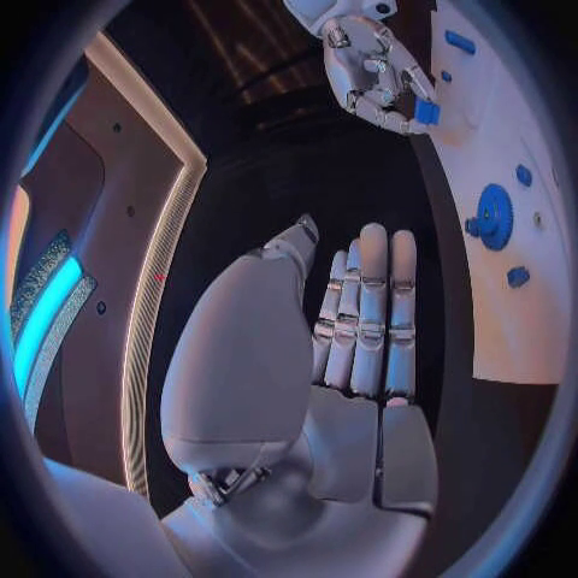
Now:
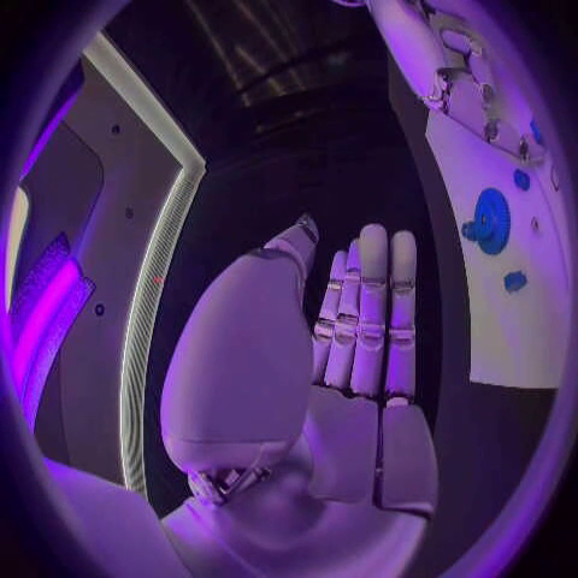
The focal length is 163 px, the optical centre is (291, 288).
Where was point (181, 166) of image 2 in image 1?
[182, 164]
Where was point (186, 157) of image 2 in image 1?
[187, 154]
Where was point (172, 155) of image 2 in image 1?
[173, 153]
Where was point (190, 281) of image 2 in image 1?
[191, 279]
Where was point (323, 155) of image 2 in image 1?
[324, 153]
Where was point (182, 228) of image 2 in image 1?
[183, 226]
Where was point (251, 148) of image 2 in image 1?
[251, 146]
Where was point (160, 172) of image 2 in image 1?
[161, 171]
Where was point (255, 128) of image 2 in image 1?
[256, 125]
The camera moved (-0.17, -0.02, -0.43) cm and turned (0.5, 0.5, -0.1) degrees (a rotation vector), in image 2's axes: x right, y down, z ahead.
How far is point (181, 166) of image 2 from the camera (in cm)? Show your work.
Same point in image 1: (182, 164)
Lens distortion: too large to triangulate
Depth ≈ 109.7 cm
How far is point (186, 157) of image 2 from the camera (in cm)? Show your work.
Same point in image 1: (187, 154)
Lens distortion: too large to triangulate
Depth ≈ 109.6 cm
